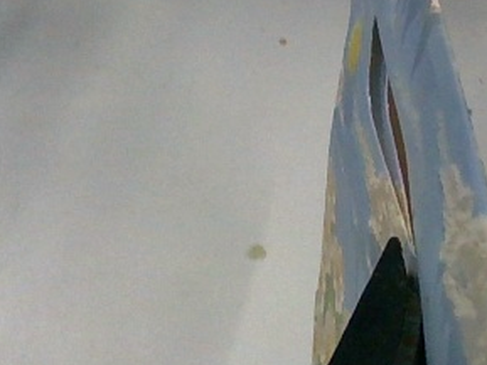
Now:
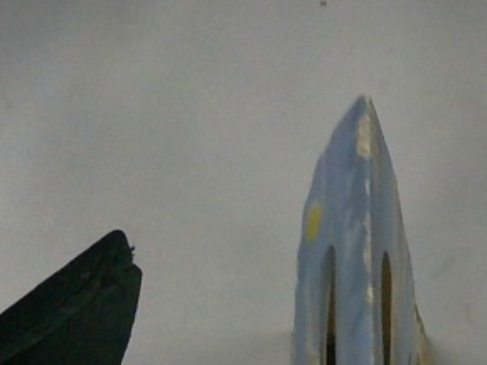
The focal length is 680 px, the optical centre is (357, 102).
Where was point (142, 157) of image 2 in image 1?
[85, 197]
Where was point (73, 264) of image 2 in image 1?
on the gripper
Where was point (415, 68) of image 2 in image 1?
hidden
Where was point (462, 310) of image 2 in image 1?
out of view
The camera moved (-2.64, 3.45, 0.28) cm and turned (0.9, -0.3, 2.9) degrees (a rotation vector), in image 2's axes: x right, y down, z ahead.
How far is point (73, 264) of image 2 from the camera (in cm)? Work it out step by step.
Match in image 1: it moves with the camera, so can't triangulate
Depth by eye ≈ 8.9 cm
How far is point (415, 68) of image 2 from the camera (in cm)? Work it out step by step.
Match in image 1: hidden, so can't triangulate
Depth by eye ≈ 40.5 cm
